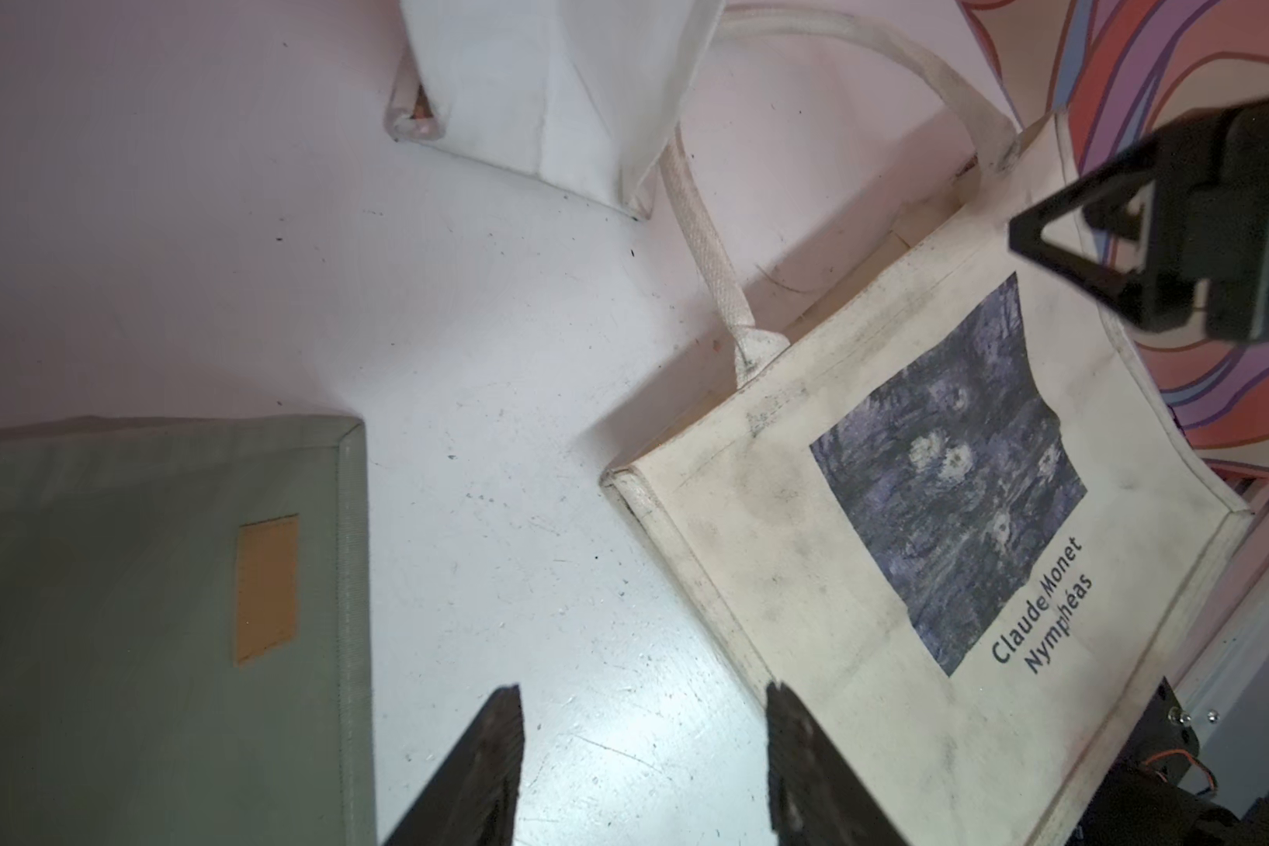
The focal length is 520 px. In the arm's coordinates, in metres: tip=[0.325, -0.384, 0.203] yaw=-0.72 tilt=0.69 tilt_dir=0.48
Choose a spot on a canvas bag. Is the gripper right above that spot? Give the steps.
Canvas bag: at (898, 483)
Spot straight below the gripper: (538, 587)
Gap right in the picture ≈ 0.208 m
Gap up in the picture ≈ 0.053 m
Picture right, in the arm's axes = (cos(yaw), sin(yaw)) = (cos(-0.72), sin(-0.72)) = (0.752, -0.659)
Picture up, in the arm's axes = (-sin(yaw), cos(yaw)) = (0.659, 0.752)
Move = gap right × picture right + gap up × picture up = 0.208 × (0.752, -0.659) + 0.053 × (0.659, 0.752) = (0.191, -0.097) m
Goal = tip + move = (0.325, -0.384) + (0.191, -0.097) = (0.516, -0.481) m
Length of the move = √(0.191² + (-0.097)²) = 0.214 m
Lined up (within 0.02 m)? 0.214 ≥ 0.02, so no
